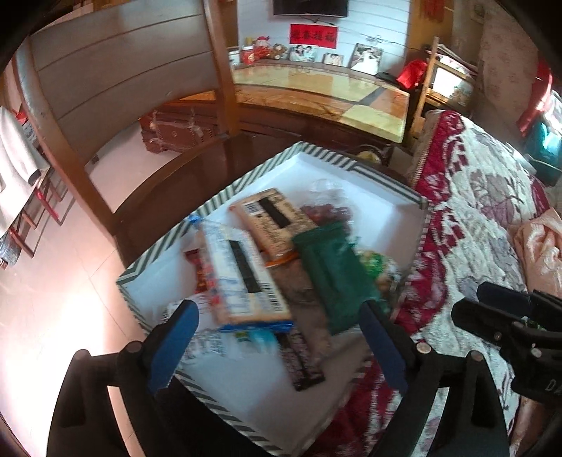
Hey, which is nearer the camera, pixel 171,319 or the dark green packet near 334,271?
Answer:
Pixel 171,319.
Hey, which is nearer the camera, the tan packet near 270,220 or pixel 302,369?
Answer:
Pixel 302,369.
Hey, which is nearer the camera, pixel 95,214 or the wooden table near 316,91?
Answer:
Pixel 95,214.
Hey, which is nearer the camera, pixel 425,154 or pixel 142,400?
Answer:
Pixel 142,400.
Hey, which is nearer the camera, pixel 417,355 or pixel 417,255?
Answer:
Pixel 417,355.
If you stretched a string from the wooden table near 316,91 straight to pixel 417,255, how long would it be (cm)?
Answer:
67.2 centimetres.
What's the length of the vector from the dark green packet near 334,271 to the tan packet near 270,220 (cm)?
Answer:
8.9 centimetres.
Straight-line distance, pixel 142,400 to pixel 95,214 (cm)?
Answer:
30.1 centimetres.
